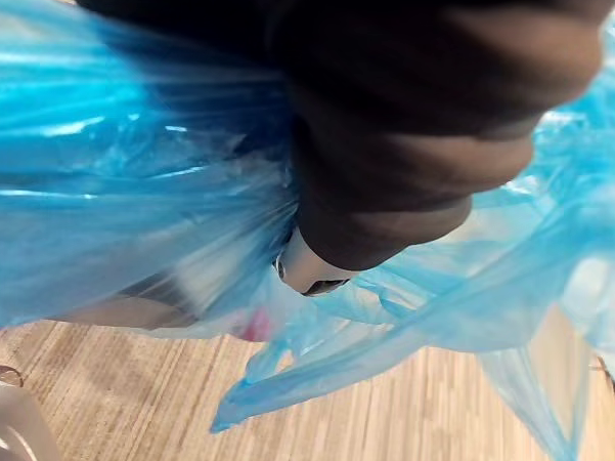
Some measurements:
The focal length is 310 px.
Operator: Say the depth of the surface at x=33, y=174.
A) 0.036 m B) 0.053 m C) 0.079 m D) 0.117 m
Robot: D)
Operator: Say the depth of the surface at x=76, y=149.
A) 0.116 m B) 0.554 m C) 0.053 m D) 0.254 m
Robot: A)
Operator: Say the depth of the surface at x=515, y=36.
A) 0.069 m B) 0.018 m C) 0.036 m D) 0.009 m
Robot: A)
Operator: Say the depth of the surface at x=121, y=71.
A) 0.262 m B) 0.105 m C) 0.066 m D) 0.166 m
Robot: B)
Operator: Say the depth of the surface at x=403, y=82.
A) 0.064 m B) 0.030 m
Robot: A)
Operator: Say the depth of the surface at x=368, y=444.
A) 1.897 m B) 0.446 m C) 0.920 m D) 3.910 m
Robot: C)
